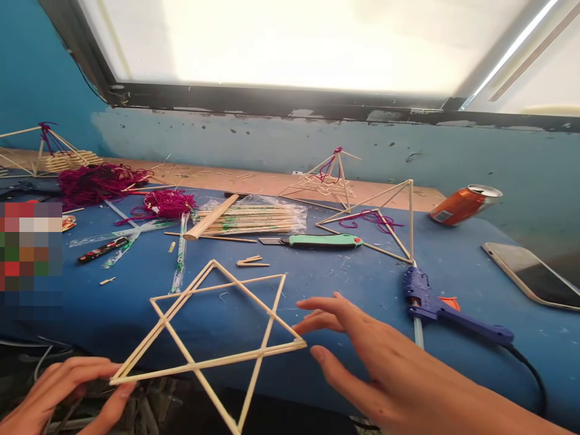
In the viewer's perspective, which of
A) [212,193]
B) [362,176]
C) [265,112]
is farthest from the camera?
[362,176]

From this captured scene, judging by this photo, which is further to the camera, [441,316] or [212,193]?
[212,193]

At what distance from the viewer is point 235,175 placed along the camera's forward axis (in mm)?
615

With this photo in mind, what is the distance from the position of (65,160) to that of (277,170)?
65.0cm

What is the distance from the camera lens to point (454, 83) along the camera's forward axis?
20.37 inches

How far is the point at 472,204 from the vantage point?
0.46 metres

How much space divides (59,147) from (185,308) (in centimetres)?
69.9

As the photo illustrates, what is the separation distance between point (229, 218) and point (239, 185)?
0.21 meters

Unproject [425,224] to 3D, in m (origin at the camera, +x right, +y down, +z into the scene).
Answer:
(0.311, 0.021, 0.516)

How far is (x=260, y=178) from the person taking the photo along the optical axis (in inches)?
24.38

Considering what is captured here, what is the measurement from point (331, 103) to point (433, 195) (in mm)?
472

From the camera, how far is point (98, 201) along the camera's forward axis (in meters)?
0.40

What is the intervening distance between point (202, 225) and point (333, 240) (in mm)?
251

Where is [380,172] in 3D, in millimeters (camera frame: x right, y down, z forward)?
(304, -208, 732)

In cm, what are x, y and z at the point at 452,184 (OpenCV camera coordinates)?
(55.1, -15.2, 78.1)

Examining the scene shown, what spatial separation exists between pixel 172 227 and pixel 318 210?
1.135 ft

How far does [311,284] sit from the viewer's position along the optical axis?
1.056ft

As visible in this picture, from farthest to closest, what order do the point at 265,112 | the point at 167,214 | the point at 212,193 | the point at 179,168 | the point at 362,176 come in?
1. the point at 362,176
2. the point at 179,168
3. the point at 265,112
4. the point at 212,193
5. the point at 167,214

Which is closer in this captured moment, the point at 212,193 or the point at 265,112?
the point at 212,193

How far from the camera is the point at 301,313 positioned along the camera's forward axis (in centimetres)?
27.1

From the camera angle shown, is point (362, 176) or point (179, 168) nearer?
point (179, 168)

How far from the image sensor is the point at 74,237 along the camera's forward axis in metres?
0.30

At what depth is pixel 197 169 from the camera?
623 mm
